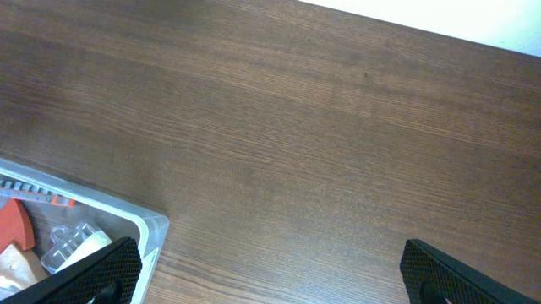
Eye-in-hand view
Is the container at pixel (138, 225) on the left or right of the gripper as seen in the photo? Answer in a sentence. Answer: With respect to the fingers, the container at pixel (138, 225) is located on the left.
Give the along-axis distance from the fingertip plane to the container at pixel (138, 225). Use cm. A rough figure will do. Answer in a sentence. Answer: The axial distance from the jaws to the container at pixel (138, 225) is 14 cm.
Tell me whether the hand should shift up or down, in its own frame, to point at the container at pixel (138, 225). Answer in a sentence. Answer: For pointing at the container at pixel (138, 225), the required vertical shift in the gripper's frame is down.
